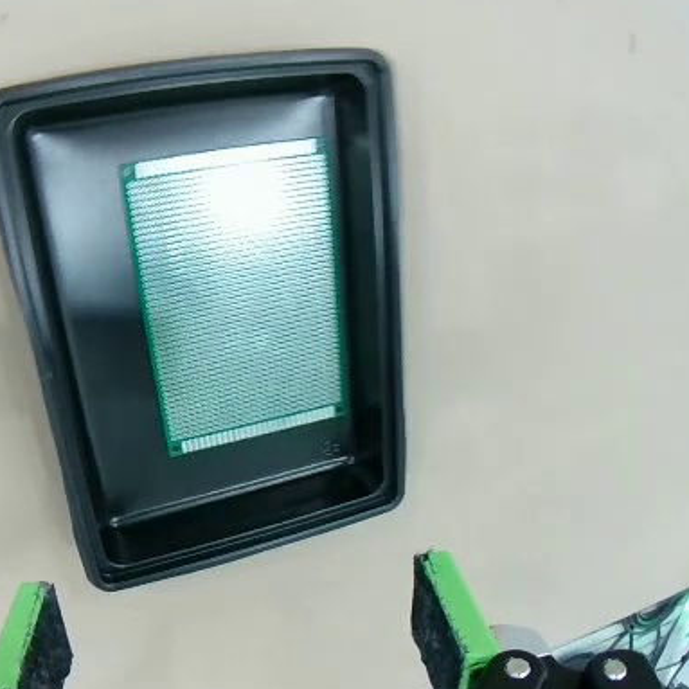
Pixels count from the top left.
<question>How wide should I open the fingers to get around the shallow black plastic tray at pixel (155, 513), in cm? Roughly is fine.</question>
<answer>Approximately 13cm</answer>
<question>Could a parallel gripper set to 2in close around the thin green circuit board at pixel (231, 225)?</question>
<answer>No</answer>
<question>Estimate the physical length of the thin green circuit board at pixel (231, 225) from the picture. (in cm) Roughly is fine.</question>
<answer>Approximately 12cm</answer>
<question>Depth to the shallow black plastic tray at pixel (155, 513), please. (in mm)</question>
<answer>Approximately 272mm</answer>
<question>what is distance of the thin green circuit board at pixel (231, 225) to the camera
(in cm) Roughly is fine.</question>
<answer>Approximately 24cm</answer>
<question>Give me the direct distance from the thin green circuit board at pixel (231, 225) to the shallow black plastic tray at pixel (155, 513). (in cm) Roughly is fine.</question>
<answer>Approximately 12cm</answer>
